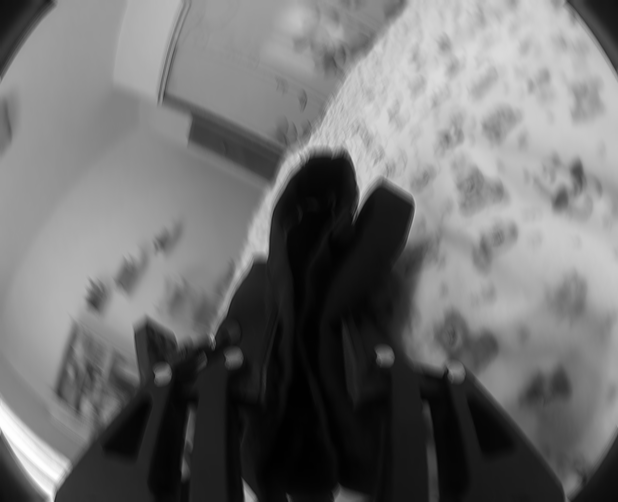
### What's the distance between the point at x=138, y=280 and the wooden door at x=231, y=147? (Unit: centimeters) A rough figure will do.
220cm

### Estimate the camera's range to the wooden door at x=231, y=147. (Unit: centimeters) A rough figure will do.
309cm

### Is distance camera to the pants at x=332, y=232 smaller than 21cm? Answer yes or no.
yes

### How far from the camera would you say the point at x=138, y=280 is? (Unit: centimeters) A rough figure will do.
211cm

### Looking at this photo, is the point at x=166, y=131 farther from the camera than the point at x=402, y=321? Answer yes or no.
yes

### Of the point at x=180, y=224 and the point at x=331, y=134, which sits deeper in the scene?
the point at x=180, y=224

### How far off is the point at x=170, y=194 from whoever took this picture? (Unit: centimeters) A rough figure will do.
273cm

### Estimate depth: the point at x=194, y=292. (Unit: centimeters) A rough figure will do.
220cm

